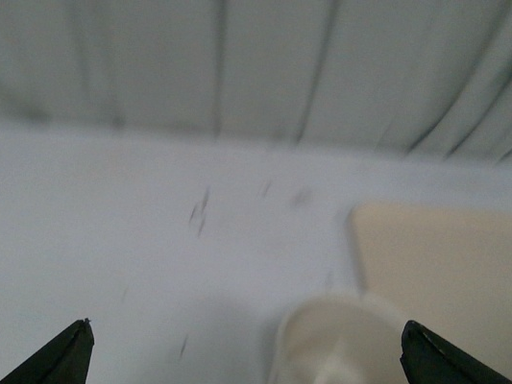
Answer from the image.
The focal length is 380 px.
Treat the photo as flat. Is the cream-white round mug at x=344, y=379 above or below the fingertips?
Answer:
below
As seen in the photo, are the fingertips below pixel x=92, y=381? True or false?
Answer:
false
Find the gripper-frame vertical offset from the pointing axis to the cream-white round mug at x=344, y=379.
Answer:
down: 185 millimeters
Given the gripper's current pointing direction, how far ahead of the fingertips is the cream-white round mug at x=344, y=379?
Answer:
131 millimeters
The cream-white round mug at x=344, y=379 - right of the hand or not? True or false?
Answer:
true
